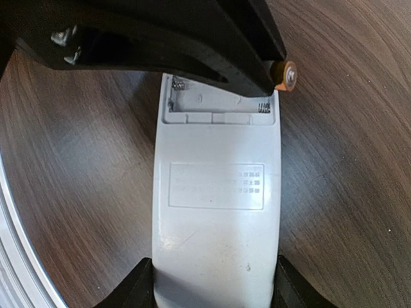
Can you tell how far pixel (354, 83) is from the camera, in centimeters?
Pixel (354, 83) sits about 10.2 cm away.
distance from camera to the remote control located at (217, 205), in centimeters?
Close to 8.4 cm.
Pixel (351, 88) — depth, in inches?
Maybe 4.0 in.
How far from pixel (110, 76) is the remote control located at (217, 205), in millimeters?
Close to 99 mm.
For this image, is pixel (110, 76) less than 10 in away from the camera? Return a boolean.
true
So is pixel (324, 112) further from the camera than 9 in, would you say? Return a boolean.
false
